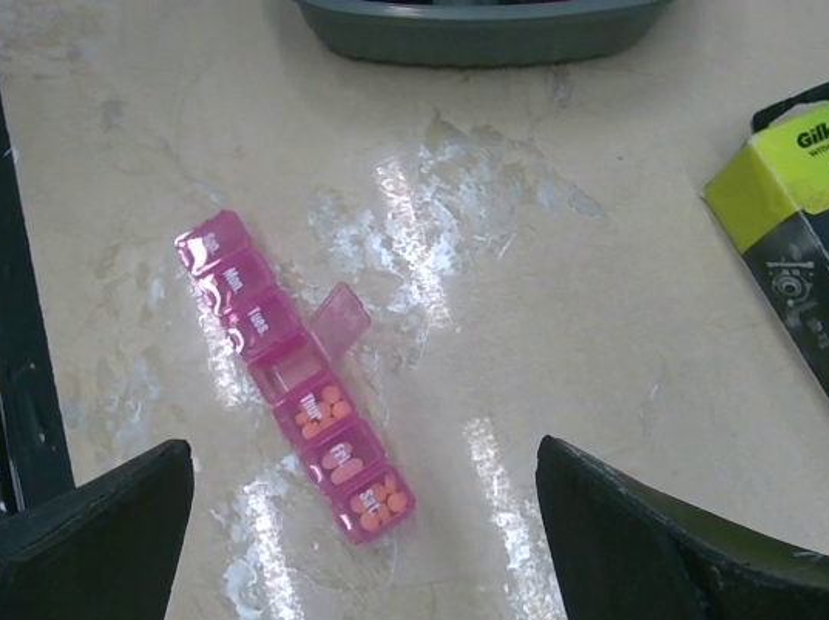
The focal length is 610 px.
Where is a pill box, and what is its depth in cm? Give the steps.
Location: (378, 500)
Opposite edges: (341, 525), (407, 483)
Apparent span = sqrt((407 - 341)**2 + (525 - 483)**2) = 78 px
Physical span ~ 3.9 cm
Depth = focal length * physical span / apparent span = 610 * 3.9 / 78 = 30.5 cm
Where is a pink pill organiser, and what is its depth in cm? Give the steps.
Location: (289, 353)
Opposite edges: (227, 211), (410, 513)
Apparent span = sqrt((410 - 227)**2 + (513 - 211)**2) = 353 px
Physical span ~ 19.6 cm
Depth = focal length * physical span / apparent span = 610 * 19.6 / 353 = 33.9 cm
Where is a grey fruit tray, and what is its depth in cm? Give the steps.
Location: (423, 31)
Opposite edges: (315, 33), (644, 33)
Apparent span = 644 - 315 = 329 px
Physical span ~ 19.2 cm
Depth = focal length * physical span / apparent span = 610 * 19.2 / 329 = 35.6 cm
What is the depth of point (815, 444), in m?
0.313
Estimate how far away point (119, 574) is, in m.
0.105
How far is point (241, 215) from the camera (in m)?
0.369
